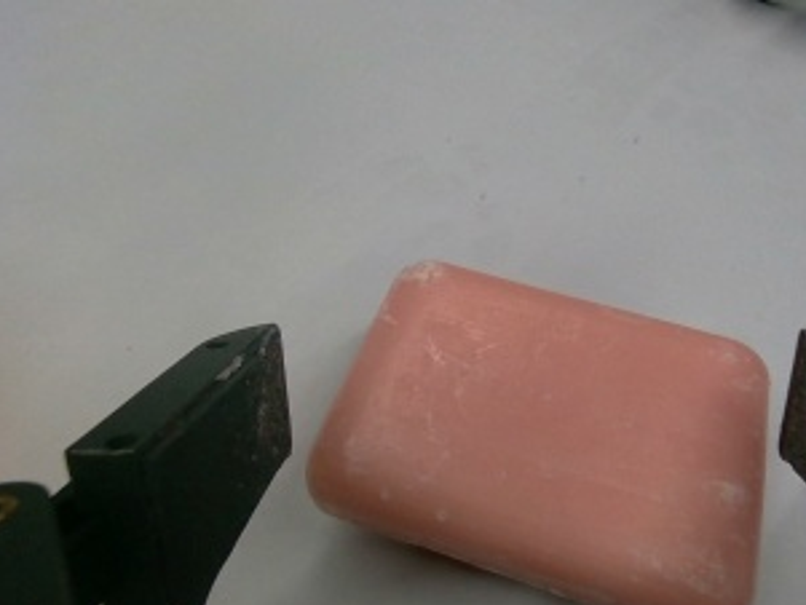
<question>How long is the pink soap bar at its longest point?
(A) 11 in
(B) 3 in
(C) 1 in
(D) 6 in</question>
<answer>B</answer>
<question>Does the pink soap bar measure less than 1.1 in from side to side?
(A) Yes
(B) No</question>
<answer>B</answer>
